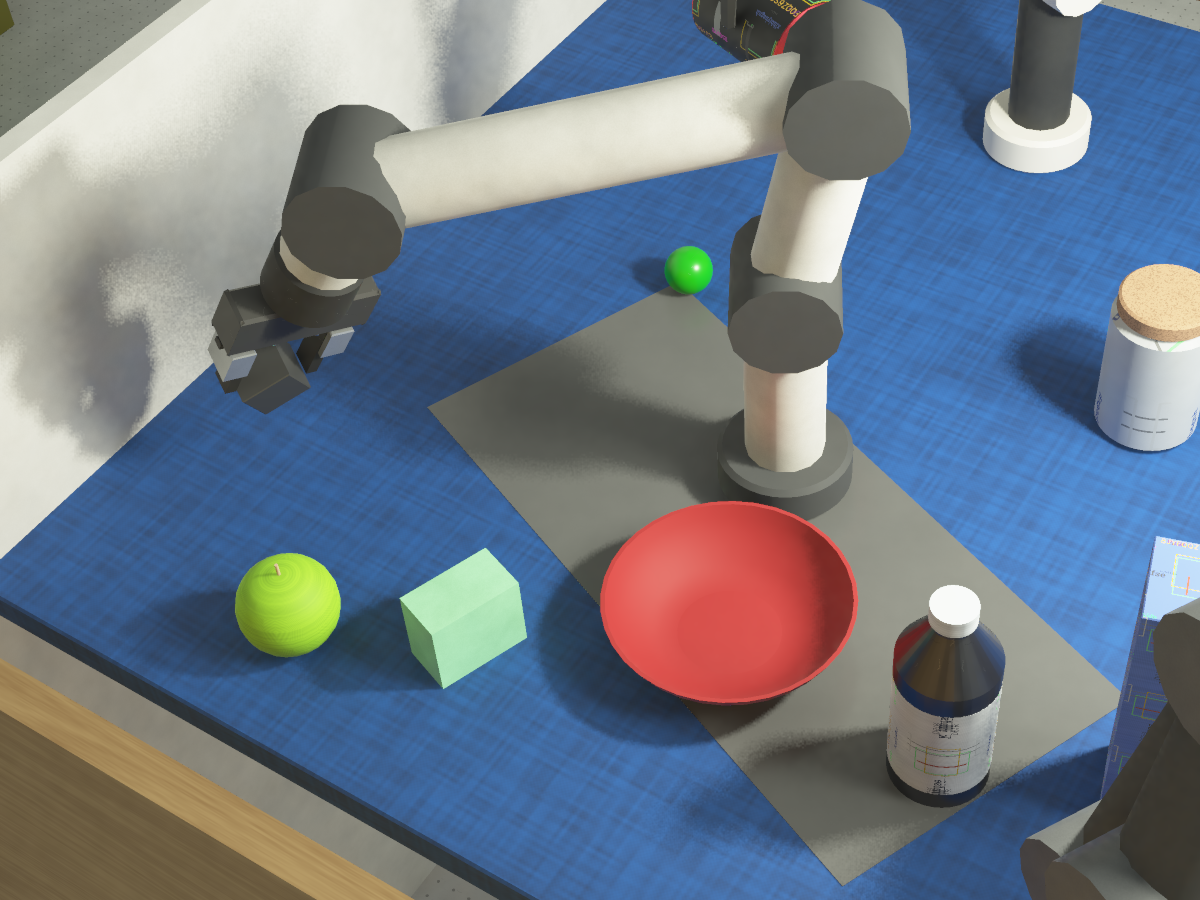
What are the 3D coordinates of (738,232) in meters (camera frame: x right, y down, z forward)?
(0.096, -0.150, 1.329)

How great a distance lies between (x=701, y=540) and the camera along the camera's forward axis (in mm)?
1382

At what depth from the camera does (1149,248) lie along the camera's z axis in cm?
159.5

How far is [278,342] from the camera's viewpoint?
1.338 m

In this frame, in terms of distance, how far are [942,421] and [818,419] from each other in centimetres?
14.4

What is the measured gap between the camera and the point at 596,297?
160.0cm

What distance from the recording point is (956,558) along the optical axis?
1.382 metres

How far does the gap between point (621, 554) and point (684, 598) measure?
0.058m

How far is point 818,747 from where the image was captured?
4.199 feet

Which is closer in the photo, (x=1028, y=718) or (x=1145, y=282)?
(x=1028, y=718)

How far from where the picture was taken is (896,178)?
1679 millimetres

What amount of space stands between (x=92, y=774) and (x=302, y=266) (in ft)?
1.700

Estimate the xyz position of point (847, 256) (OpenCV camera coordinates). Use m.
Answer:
(0.208, -0.163, 1.614)

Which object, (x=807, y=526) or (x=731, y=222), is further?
(x=731, y=222)

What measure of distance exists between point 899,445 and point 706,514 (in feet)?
0.591

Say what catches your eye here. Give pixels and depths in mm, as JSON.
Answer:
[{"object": "jar", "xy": [1152, 360], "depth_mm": 1369}]

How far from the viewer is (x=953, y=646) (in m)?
1.148

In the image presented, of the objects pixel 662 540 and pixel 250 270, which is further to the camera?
pixel 250 270
